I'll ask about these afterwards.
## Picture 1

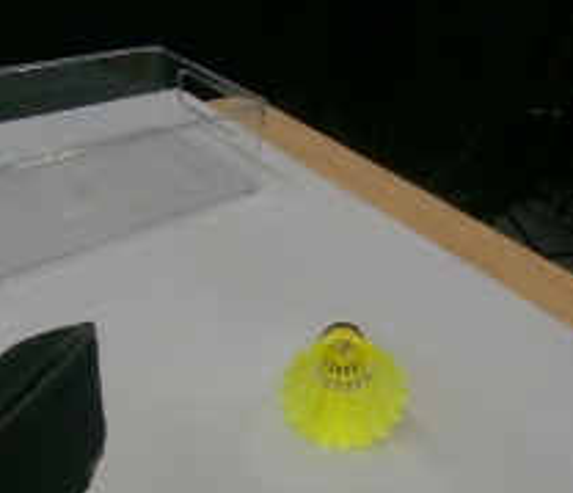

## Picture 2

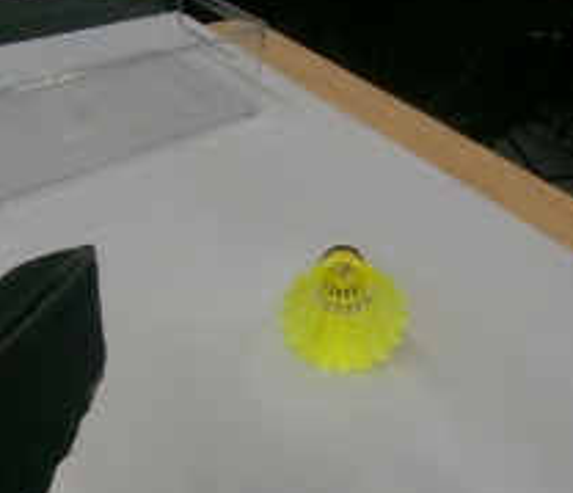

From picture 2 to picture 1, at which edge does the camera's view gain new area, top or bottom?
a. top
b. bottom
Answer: a. top
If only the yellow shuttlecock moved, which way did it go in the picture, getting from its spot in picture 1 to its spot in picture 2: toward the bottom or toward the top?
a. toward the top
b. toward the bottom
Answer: a. toward the top
